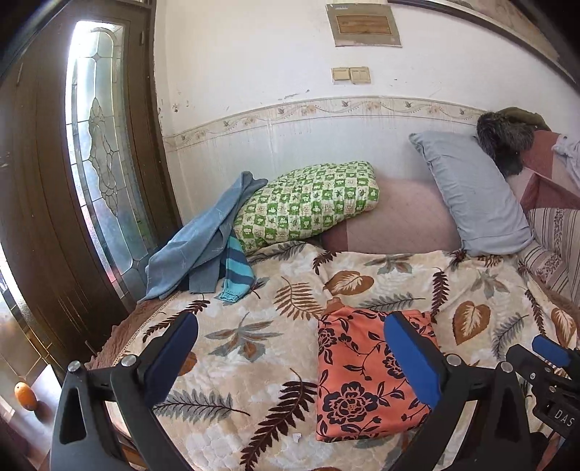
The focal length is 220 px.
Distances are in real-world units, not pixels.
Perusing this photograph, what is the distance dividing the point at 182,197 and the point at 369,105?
3.727 feet

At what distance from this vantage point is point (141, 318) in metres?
0.529

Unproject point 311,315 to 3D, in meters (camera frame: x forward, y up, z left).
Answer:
(0.512, -0.158, -0.054)

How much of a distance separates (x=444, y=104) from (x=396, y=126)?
0.302m

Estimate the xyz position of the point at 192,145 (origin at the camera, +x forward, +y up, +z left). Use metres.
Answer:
(1.078, 0.590, 0.547)

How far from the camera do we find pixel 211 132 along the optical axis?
1021mm

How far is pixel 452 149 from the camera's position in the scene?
2.106ft

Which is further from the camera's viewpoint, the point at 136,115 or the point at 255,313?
the point at 136,115

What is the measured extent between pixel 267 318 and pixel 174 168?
107.9cm

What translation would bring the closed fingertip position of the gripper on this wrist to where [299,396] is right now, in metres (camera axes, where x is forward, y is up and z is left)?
(0.192, -0.218, -0.019)

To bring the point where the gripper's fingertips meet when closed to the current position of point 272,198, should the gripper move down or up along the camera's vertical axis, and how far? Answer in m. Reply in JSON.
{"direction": "up", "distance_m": 0.210}

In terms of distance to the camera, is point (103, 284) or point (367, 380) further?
point (103, 284)

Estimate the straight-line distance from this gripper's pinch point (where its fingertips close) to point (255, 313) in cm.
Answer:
42.9

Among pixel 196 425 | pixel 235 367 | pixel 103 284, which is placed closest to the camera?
pixel 196 425

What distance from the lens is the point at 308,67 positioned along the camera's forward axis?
2.539ft

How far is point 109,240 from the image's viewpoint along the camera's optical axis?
759mm

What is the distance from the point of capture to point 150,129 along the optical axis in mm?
905

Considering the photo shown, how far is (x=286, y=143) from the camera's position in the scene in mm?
975

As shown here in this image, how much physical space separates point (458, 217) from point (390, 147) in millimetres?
462

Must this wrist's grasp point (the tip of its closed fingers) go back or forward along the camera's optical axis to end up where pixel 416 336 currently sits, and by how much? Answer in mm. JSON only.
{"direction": "back", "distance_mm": 46}

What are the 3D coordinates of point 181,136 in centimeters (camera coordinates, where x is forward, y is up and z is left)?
(106.3, 65.8, 62.6)

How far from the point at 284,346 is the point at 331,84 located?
1033mm

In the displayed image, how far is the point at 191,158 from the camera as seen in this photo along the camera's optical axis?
111.7cm

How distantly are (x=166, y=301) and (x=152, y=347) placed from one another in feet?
2.062

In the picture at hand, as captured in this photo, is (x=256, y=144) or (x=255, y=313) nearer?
(x=255, y=313)

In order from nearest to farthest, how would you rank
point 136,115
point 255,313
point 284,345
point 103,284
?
point 284,345
point 255,313
point 103,284
point 136,115

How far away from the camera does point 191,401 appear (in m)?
0.313
